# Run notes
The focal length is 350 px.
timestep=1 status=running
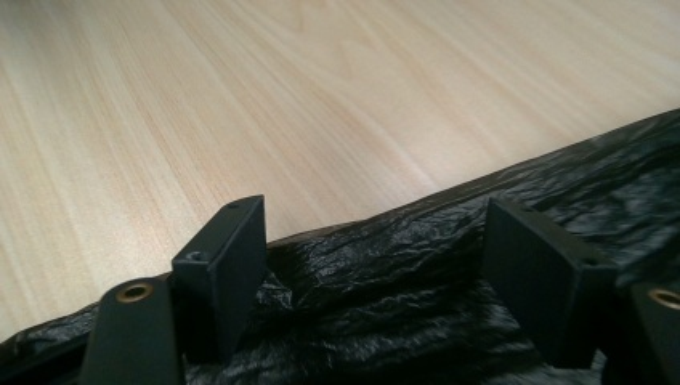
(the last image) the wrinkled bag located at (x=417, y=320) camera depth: 3.9 inches.
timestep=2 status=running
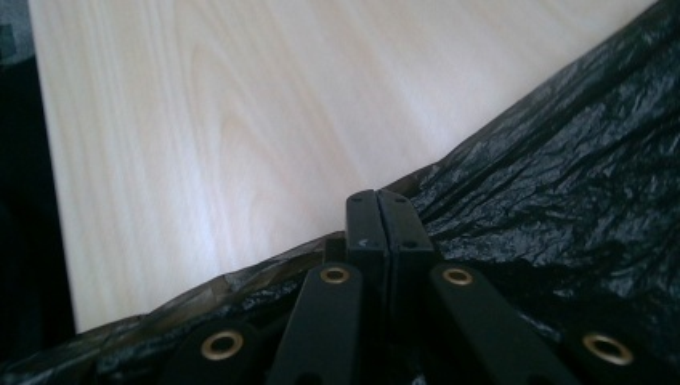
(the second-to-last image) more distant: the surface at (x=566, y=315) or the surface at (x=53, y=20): The surface at (x=53, y=20).
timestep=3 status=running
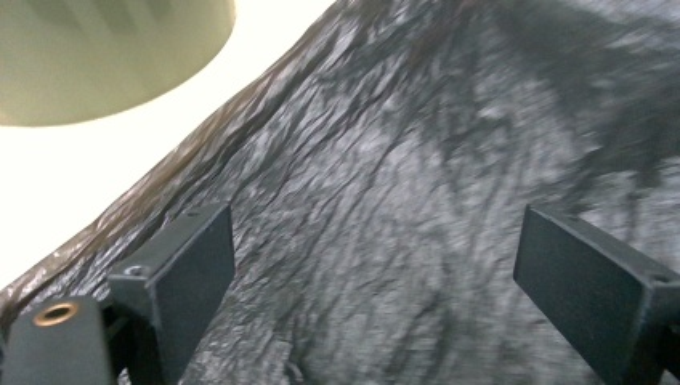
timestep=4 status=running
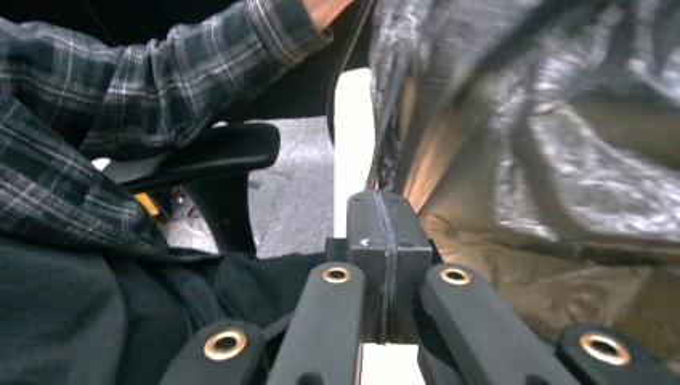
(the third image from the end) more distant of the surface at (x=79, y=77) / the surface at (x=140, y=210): The surface at (x=79, y=77).
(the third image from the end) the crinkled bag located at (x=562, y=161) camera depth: 5.3 inches.
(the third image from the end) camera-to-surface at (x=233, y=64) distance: 6.0 inches.
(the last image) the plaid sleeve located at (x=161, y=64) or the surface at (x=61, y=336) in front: The surface at (x=61, y=336).
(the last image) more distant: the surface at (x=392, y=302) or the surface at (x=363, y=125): The surface at (x=363, y=125).
